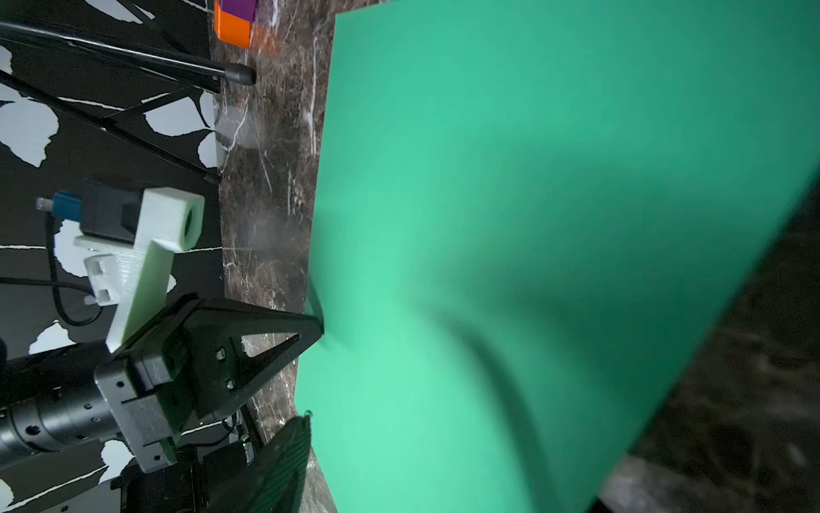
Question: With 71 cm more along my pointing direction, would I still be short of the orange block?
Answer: no

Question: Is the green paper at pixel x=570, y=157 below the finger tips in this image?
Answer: no

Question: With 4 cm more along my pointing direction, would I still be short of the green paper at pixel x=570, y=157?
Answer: no

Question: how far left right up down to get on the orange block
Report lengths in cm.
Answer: left: 18.1, up: 15.7

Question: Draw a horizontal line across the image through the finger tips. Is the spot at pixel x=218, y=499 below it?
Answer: yes

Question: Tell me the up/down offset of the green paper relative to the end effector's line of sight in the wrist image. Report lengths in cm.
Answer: up: 7.7

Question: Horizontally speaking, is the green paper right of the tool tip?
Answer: yes

